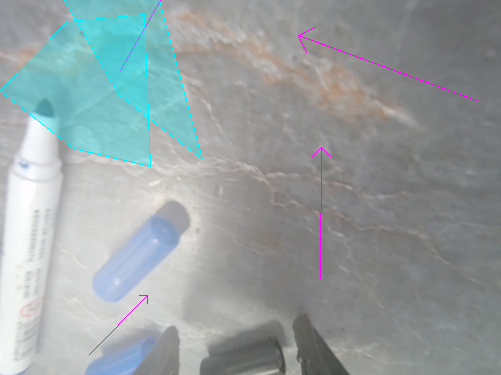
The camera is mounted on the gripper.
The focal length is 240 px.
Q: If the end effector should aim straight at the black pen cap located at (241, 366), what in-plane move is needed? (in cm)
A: right by 0.2; down by 1.3
